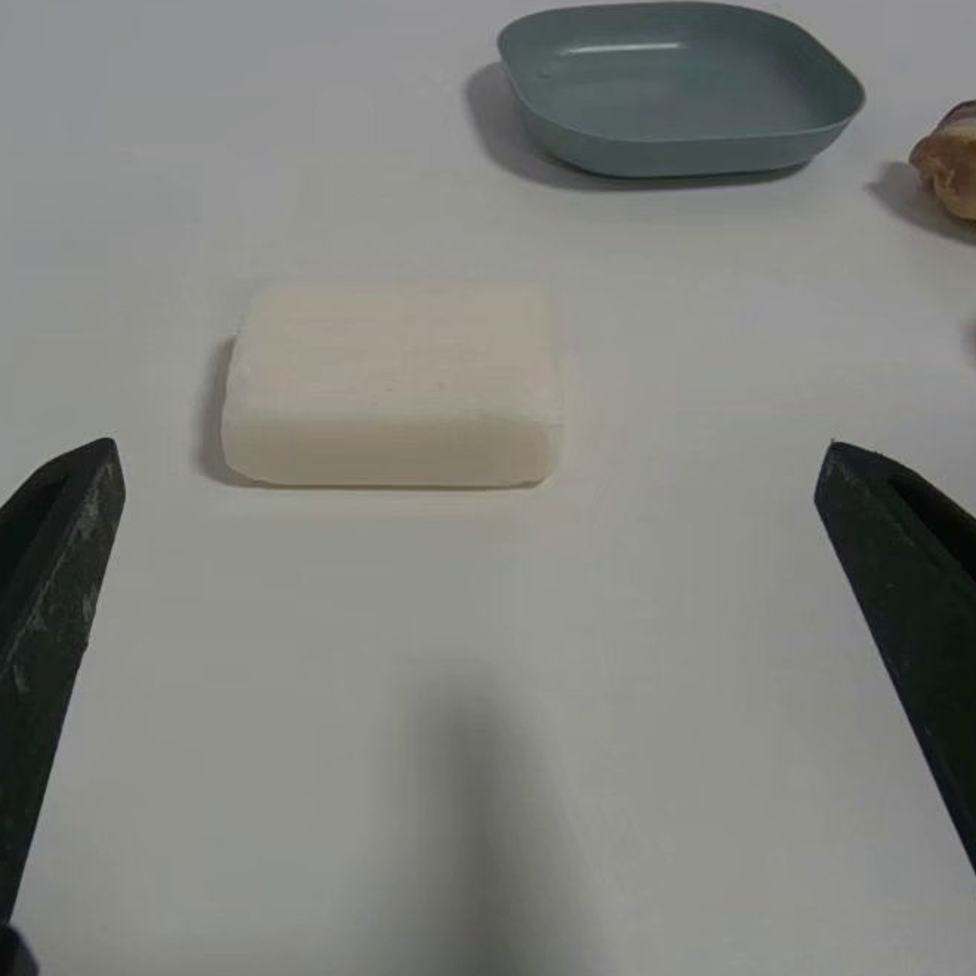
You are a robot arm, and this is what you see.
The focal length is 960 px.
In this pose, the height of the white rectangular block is 2.7 centimetres.
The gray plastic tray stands 2.2 centimetres high.
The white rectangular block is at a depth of 23.9 centimetres.
